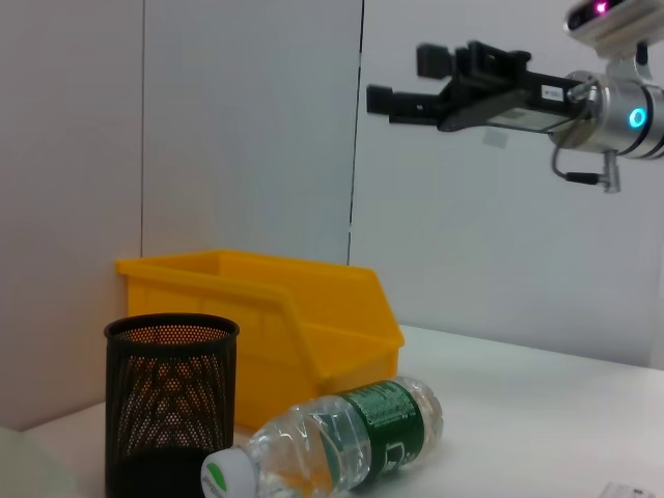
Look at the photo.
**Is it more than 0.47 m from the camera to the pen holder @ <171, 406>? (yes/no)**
No

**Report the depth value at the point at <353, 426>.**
0.399 m

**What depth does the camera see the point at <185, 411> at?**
0.375 m

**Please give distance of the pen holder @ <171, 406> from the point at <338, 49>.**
0.589 m

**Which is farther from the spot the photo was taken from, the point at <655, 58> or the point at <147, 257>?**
The point at <655, 58>

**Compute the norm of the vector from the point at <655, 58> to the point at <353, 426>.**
0.581 m

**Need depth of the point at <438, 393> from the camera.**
0.610 m

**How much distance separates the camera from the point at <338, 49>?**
0.828 m

